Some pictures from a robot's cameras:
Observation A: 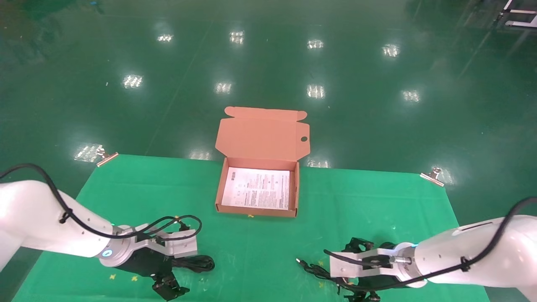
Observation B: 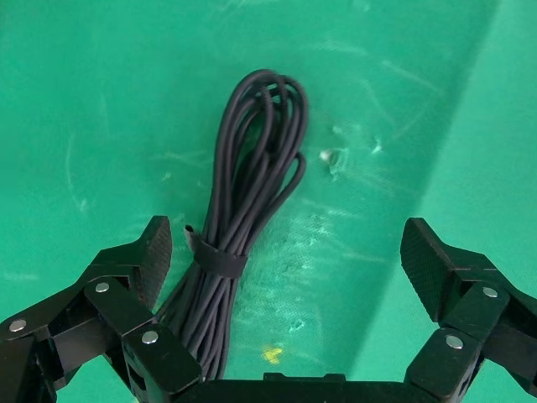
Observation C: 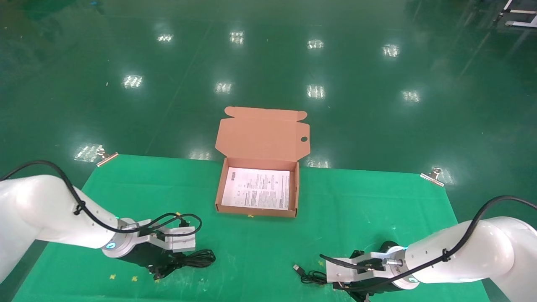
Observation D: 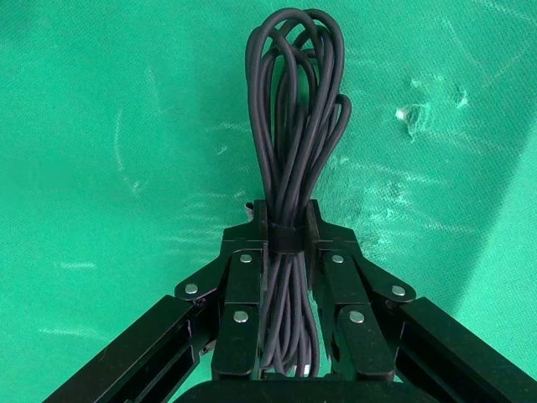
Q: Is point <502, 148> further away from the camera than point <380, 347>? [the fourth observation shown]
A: Yes
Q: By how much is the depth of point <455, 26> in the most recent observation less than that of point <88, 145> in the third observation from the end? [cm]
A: 3.9 centimeters
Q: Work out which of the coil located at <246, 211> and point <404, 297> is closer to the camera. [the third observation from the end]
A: The coil located at <246, 211>
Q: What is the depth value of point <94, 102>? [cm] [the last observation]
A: 17.0 centimeters
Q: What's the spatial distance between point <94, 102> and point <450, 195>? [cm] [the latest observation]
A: 17.1 centimeters
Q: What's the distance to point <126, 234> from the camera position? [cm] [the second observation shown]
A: 19.8 centimeters
